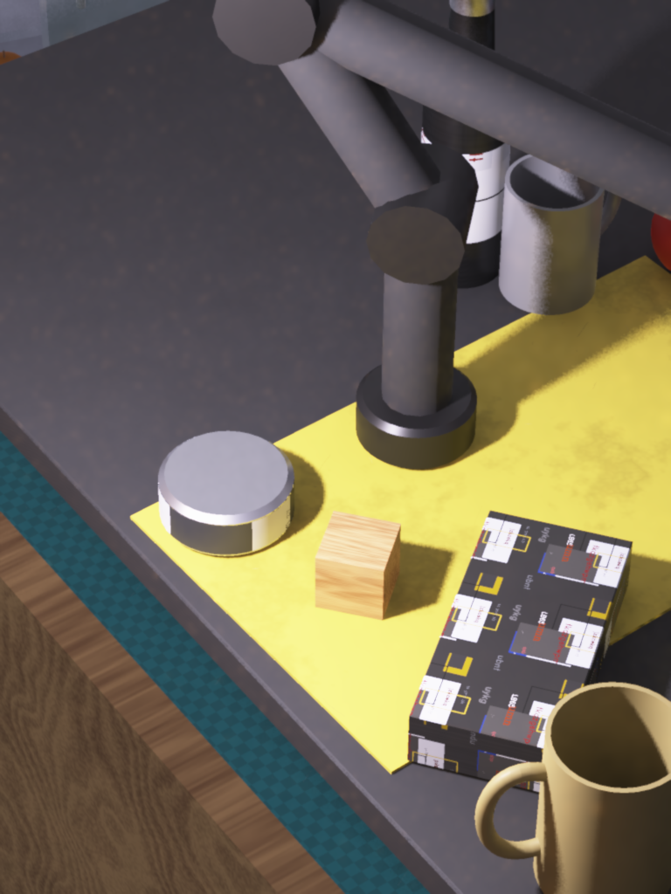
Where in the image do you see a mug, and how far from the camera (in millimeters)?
(550, 237), 1842 millimeters

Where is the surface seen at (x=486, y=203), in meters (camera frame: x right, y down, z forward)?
(0.102, -0.164, 1.866)

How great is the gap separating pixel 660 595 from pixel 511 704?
6.49 inches

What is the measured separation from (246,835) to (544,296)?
0.892 m

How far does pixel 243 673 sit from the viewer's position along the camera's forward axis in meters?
1.656

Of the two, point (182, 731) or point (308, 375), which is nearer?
point (182, 731)

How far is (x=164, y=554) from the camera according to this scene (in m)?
1.718

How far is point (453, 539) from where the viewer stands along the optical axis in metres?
1.726

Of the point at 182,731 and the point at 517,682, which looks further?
the point at 517,682

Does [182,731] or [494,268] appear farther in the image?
[494,268]

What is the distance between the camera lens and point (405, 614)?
1678 mm

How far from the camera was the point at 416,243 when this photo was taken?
1652mm

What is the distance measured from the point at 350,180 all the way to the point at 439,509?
35.1 centimetres

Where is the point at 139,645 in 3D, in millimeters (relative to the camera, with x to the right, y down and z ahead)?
(-210, 213, 2954)

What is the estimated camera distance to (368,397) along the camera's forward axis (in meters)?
1.771

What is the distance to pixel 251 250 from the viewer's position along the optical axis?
1942 millimetres

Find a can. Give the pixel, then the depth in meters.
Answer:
(226,493), 1.704 meters

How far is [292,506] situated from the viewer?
172.5 centimetres

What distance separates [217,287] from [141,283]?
5.3 centimetres
